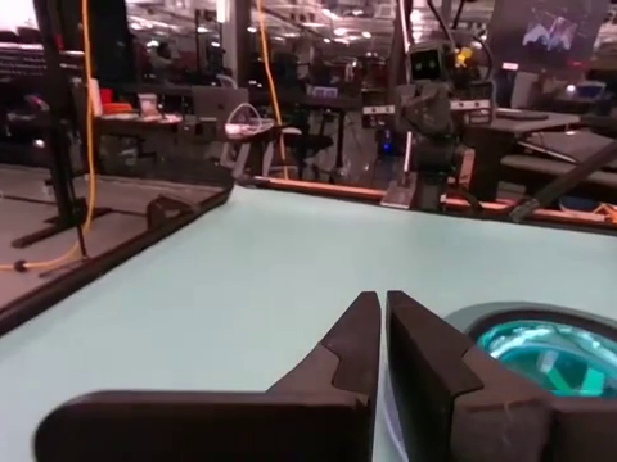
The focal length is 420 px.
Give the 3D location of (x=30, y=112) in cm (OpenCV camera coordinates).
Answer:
(-145.4, -62.3, 228.9)

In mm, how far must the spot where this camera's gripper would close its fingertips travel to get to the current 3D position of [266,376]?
266

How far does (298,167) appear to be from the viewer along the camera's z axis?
11.888 ft

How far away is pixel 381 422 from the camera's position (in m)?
0.300

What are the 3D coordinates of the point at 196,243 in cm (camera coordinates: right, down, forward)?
(-15.6, 1.7, 59.6)

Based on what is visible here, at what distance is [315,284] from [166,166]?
138.33 inches

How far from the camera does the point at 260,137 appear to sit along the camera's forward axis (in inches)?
93.71

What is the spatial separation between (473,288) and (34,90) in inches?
97.92

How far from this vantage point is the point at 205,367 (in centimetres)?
35.8

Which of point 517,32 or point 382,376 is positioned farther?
point 517,32

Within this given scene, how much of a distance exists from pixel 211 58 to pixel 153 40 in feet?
1.784

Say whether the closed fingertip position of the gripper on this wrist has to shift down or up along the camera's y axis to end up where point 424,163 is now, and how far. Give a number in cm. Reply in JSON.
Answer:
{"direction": "up", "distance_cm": 13.6}

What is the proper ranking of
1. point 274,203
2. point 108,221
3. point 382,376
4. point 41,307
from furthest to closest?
point 108,221
point 274,203
point 41,307
point 382,376

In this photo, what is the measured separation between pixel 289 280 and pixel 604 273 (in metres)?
0.430

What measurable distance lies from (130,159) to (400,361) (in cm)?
410.9

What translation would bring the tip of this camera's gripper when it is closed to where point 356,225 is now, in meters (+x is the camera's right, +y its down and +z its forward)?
(0.062, -0.030, 0.574)

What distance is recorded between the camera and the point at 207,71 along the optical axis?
3.688 metres

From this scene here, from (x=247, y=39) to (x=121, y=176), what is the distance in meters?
1.668

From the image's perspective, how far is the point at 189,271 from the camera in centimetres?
52.1

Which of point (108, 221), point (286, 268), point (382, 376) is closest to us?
point (382, 376)

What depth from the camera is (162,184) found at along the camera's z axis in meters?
3.777

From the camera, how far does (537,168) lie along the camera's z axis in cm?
95.4

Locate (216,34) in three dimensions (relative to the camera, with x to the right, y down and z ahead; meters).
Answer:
(-0.771, -1.671, 3.595)

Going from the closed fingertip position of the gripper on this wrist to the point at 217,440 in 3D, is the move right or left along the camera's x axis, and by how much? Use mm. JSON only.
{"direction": "left", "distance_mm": 26}

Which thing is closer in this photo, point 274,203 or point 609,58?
point 274,203

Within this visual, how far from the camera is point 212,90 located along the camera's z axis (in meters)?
2.381

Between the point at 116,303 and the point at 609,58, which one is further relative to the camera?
the point at 609,58
